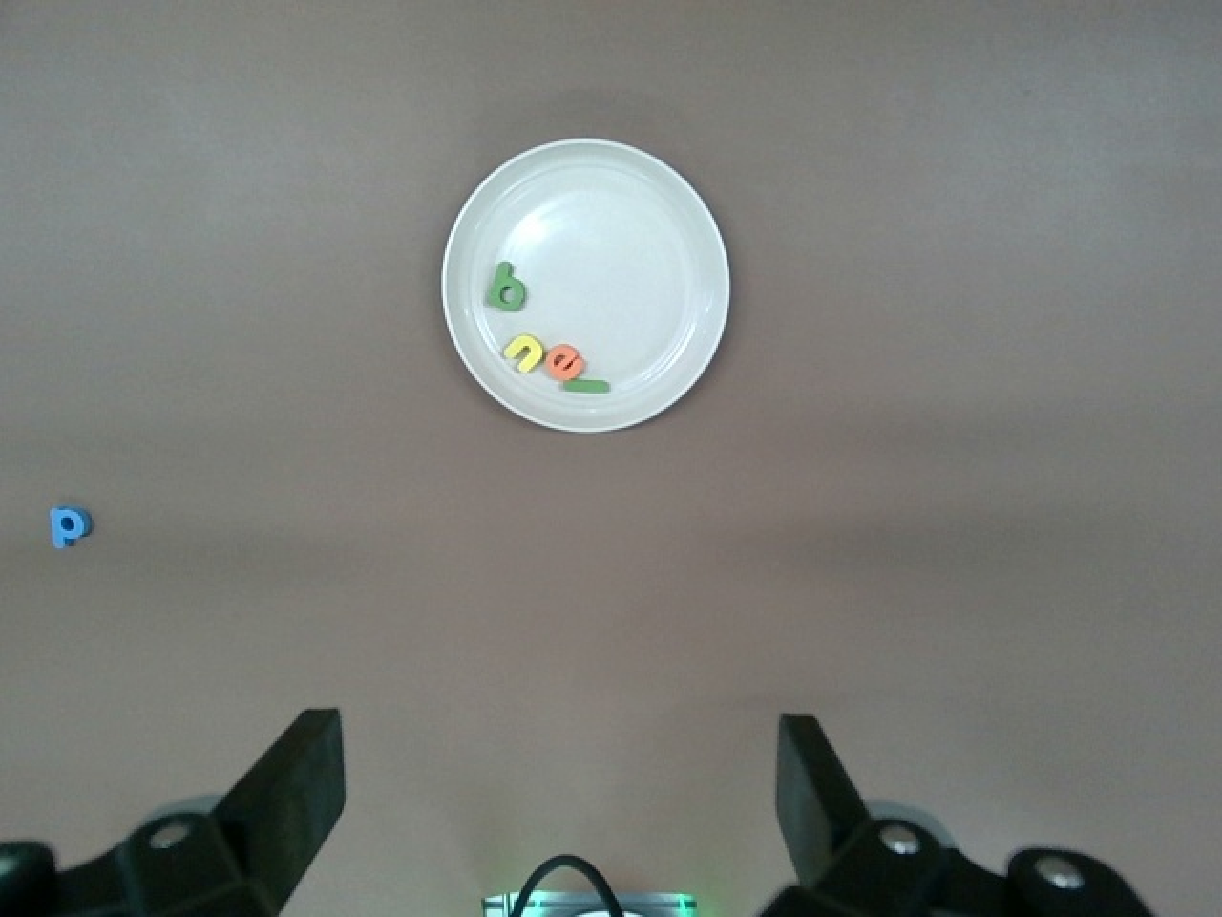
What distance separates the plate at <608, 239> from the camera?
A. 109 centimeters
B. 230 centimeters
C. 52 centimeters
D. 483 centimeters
C
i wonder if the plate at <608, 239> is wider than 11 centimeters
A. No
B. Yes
B
